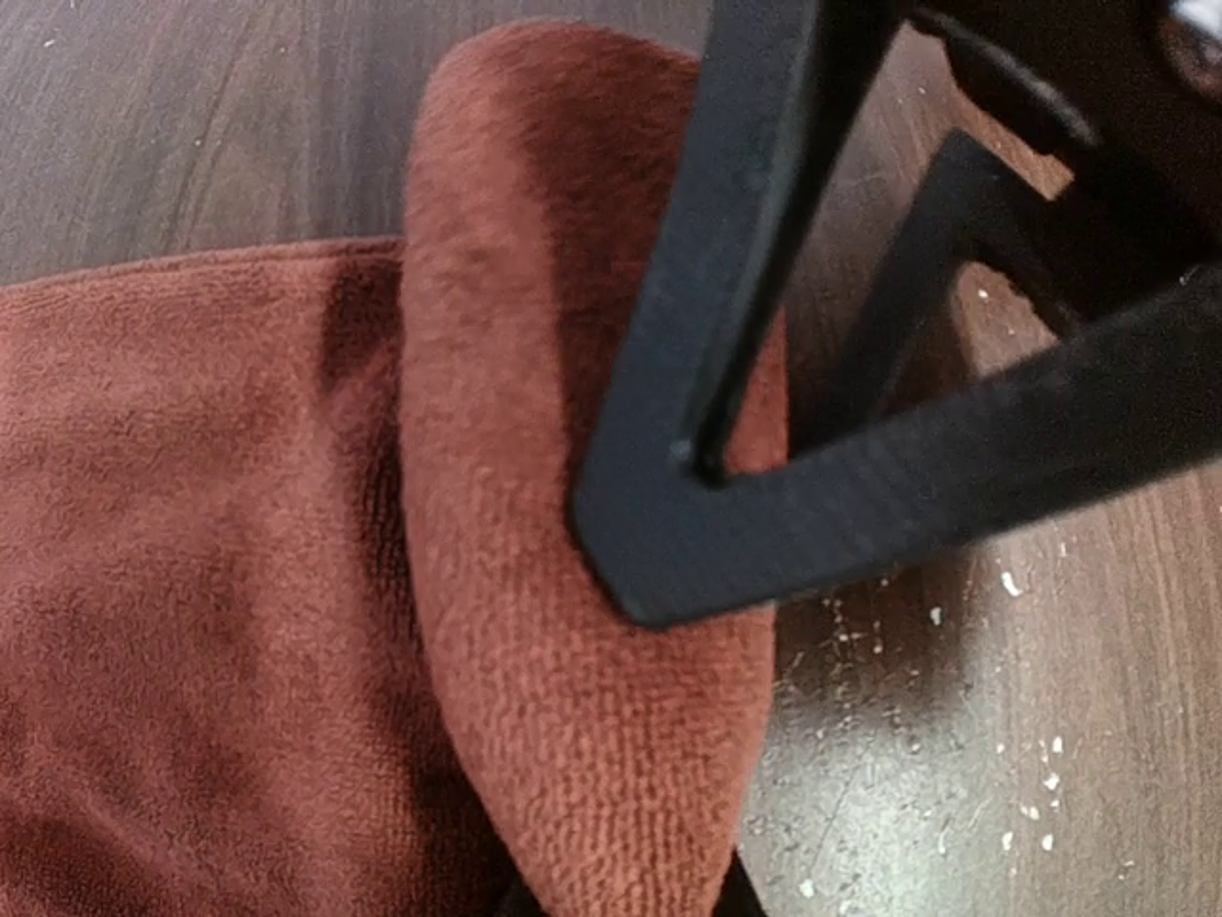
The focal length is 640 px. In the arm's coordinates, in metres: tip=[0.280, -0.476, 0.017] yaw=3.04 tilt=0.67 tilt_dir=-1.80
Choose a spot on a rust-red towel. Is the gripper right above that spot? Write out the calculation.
Rust-red towel: at (243, 734)
Going straight down, the gripper lands at: (629, 798)
Offset right in the image ≈ -0.069 m
Offset up in the image ≈ 0.007 m
Image right, in the arm's axes = (cos(yaw), sin(yaw)) = (cos(3.04), sin(3.04)) = (-0.995, 0.101)
Image up, in the arm's axes = (-sin(yaw), cos(yaw)) = (-0.101, -0.995)
Move = offset right · image right + offset up · image up = -0.069 · (-0.995, 0.101) + 0.007 · (-0.101, -0.995) = (0.068, -0.014) m
New position = tip + move = (0.280, -0.476) + (0.068, -0.014) = (0.348, -0.490) m
Distance to move = √(0.068² + (-0.014)²) = 0.069 m
Lined up (within 0.02 m)? 0.069 ≥ 0.02, so no
